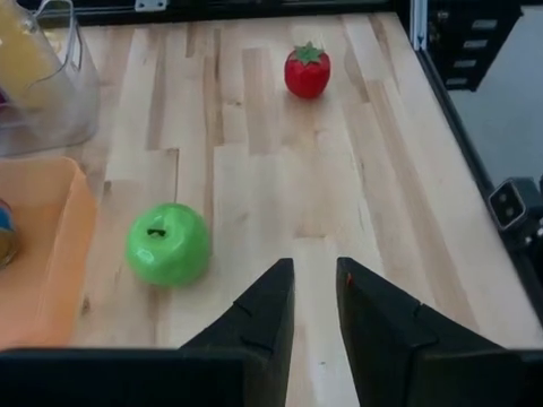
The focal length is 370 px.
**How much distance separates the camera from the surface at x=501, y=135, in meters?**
The surface at x=501, y=135 sits about 1.617 m away.

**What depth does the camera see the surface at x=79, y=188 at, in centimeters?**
37.9 cm from the camera.

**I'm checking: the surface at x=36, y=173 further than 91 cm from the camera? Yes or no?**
No

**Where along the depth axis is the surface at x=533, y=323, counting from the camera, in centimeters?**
34.7 cm, roughly.

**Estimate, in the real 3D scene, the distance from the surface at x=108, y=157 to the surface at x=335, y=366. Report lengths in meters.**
Straight line: 0.364 m.

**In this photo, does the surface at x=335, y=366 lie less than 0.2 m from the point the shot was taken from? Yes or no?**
No

